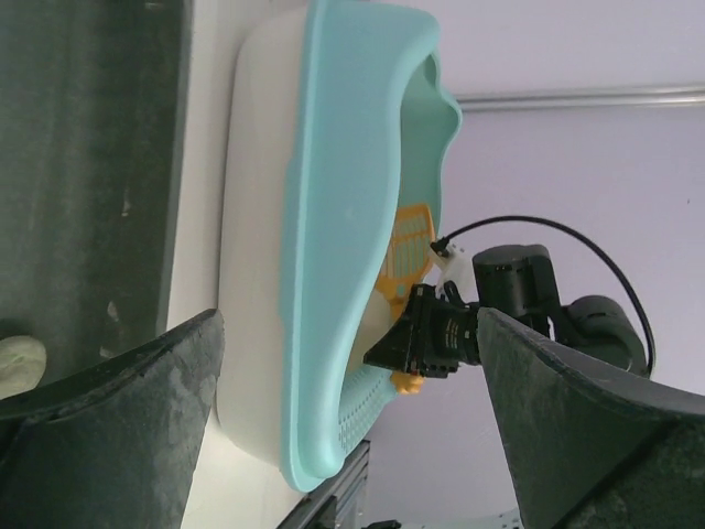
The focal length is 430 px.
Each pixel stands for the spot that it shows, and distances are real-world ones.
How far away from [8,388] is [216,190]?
0.705 ft

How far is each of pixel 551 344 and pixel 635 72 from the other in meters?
0.827

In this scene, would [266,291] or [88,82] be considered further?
[266,291]

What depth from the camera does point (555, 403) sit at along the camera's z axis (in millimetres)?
92

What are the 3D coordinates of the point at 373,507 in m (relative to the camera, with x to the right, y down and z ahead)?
(0.039, 0.525, 0.923)

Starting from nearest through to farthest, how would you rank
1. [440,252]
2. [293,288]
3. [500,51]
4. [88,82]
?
[88,82] < [293,288] < [440,252] < [500,51]

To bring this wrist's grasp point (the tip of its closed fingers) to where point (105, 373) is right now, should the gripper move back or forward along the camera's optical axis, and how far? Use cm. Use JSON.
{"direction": "back", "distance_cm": 5.9}

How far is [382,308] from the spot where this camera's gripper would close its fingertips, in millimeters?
484

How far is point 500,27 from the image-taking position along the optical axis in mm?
630

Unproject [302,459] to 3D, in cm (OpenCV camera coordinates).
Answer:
(-4.4, 16.1, 35.5)

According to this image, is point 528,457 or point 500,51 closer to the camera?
point 528,457

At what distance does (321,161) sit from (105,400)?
27.8 centimetres

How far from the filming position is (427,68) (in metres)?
0.477

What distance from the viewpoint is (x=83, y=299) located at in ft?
0.804

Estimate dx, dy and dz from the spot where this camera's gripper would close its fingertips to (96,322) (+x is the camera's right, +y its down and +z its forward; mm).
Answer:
(-147, 14, 94)

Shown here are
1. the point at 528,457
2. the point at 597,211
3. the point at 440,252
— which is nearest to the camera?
the point at 528,457

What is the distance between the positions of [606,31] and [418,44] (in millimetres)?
454

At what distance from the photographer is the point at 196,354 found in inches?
4.87

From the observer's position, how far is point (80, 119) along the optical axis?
0.244 metres

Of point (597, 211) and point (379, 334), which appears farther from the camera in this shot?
point (597, 211)

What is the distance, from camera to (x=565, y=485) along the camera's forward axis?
0.088 metres

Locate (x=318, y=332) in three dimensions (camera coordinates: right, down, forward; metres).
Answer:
(-0.029, 0.053, 0.338)

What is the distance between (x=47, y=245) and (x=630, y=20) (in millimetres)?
733

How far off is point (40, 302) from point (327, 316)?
0.606 feet

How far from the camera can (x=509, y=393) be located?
11.9 centimetres

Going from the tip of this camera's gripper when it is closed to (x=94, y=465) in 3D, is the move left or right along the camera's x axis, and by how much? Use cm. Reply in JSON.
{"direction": "left", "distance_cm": 4.4}

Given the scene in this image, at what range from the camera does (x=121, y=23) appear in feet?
0.803
